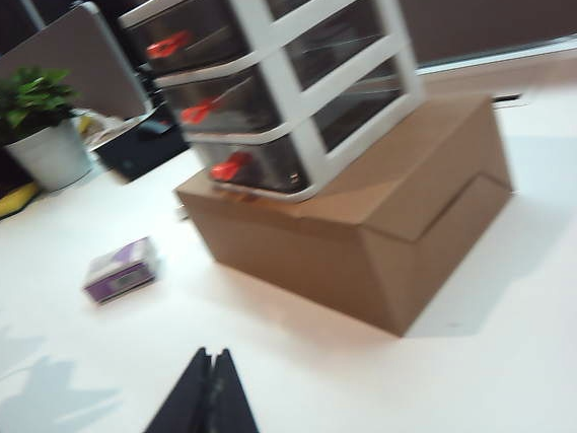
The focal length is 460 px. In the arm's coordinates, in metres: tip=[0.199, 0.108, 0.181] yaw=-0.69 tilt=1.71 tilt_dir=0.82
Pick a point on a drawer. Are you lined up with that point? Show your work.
Drawer: pixel (273, 79)
Where the gripper would land if it went straight down: below the picture
Gap right in the picture ≈ 0.021 m
Gap up in the picture ≈ 0.226 m
Picture right, in the arm's axes = (cos(yaw), sin(yaw)) = (cos(-0.69), sin(-0.69)) = (0.771, -0.637)
Picture up, in the arm's axes = (-sin(yaw), cos(yaw)) = (0.637, 0.771)
Move = gap right × picture right + gap up × picture up = 0.021 × (0.771, -0.637) + 0.226 × (0.637, 0.771) = (0.160, 0.161) m
Goal = tip + move = (0.199, 0.108) + (0.160, 0.161) = (0.359, 0.269) m
Distance to move = √(0.160² + 0.161²) = 0.227 m
Lined up (within 0.02 m)? 0.227 ≥ 0.02, so no
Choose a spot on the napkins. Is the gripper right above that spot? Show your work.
Napkins: pixel (122, 271)
Where the gripper would land if it went straight down: below the picture
Gap right in the picture ≈ -0.206 m
Gap up in the picture ≈ 0.342 m
Picture right, in the arm's axes = (cos(yaw), sin(yaw)) = (cos(-0.69), sin(-0.69)) = (0.771, -0.637)
Picture up, in the arm's axes = (-sin(yaw), cos(yaw)) = (0.637, 0.771)
Move = gap right × picture right + gap up × picture up = -0.206 × (0.771, -0.637) + 0.342 × (0.637, 0.771) = (0.059, 0.395) m
Goal = tip + move = (0.199, 0.108) + (0.059, 0.395) = (0.258, 0.503) m
Distance to move = √(0.059² + 0.395²) = 0.399 m
Lined up (within 0.02 m)? 0.399 ≥ 0.02, so no
